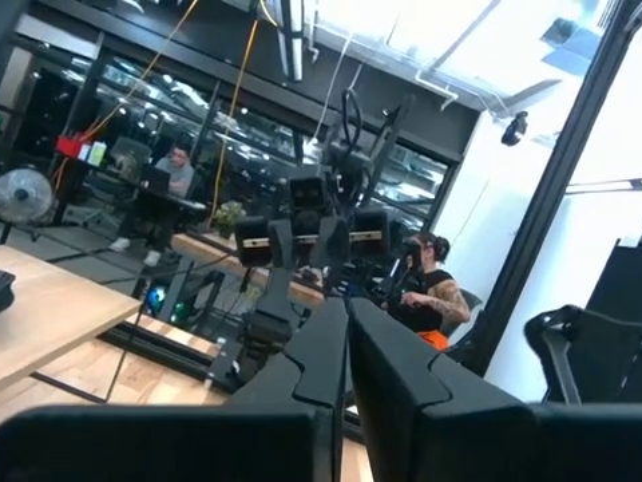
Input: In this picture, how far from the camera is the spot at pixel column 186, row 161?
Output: I'd say 153.2 inches.
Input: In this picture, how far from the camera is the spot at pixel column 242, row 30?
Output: I'd say 166.0 inches.
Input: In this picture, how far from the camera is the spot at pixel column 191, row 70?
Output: I'd say 166.1 inches.
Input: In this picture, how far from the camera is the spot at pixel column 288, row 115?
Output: I'd say 166.5 inches.
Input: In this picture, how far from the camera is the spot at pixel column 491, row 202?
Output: I'd say 151.8 inches.
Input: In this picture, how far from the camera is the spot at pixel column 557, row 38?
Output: I'd say 106.2 inches.
